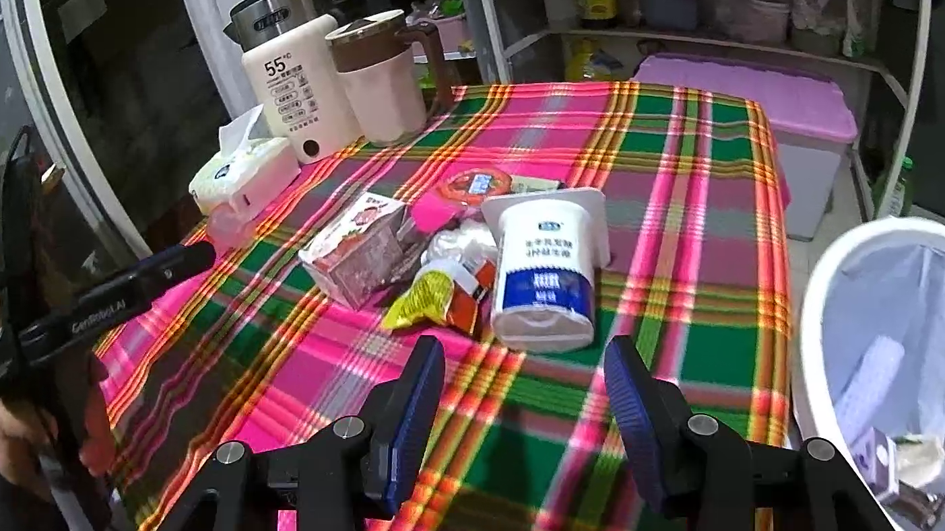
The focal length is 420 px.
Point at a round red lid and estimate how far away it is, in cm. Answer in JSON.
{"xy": [474, 186], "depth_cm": 25.1}
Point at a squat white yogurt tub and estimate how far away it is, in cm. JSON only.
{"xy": [545, 263], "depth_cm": 17.9}
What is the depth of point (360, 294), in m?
0.243
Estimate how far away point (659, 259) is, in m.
0.232
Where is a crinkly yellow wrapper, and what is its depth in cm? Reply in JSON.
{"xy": [420, 300], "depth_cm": 21.2}
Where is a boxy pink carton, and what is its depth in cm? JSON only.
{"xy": [356, 256], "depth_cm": 23.8}
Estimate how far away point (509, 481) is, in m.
0.154
